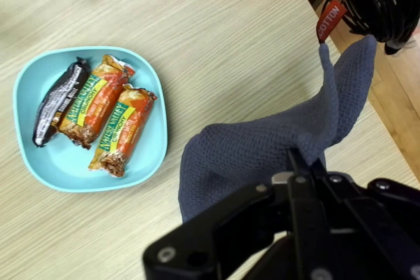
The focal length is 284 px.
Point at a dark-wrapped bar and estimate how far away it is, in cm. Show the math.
Location: (60, 103)
Edge pixels: (33, 142), (83, 59)
Span in the image = sqrt((83 - 33)**2 + (142 - 59)**2) = 97 px
Actual span ~ 12.3 cm
Depth = focal length * actual span / span in the image = 284 * 12.3 / 97 = 36.0 cm
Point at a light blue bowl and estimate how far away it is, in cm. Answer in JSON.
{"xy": [69, 173], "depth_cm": 39.3}
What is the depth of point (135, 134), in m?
0.377
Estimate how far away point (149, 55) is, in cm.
39.7
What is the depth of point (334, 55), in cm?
41.7
